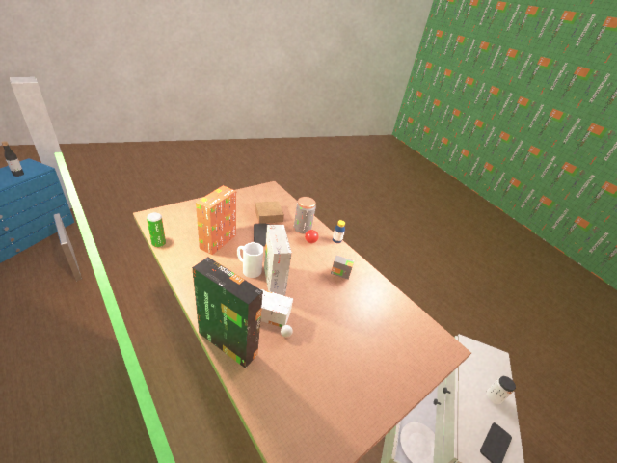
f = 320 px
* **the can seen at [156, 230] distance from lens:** 122 cm.
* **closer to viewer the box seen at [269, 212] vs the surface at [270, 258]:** The surface at [270, 258].
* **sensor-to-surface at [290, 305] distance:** 106 cm.
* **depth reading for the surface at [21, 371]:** 168 cm.
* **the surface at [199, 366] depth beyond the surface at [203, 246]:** 56 cm.
